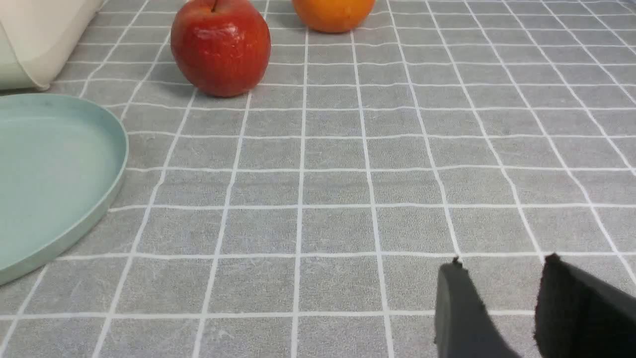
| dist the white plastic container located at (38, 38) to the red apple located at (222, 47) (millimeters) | 147 |
